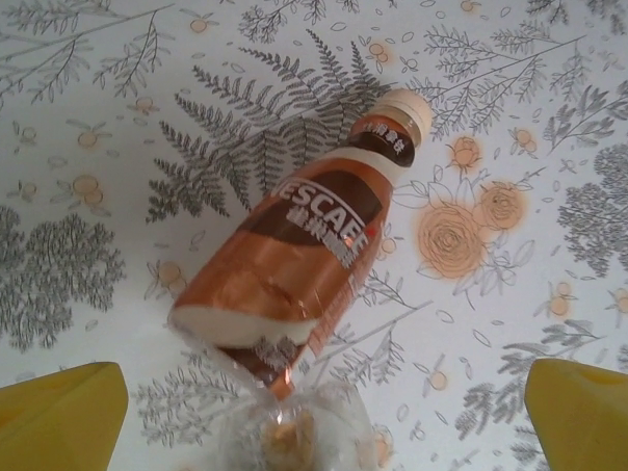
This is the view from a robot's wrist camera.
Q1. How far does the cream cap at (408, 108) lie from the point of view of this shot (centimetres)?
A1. 20.4

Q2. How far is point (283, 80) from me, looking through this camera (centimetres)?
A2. 23.1

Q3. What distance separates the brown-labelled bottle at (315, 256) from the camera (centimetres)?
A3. 15.2

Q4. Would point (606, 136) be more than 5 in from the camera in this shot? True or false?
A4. True.

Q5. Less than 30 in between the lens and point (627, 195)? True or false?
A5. True.

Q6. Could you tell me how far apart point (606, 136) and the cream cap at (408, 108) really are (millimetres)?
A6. 165

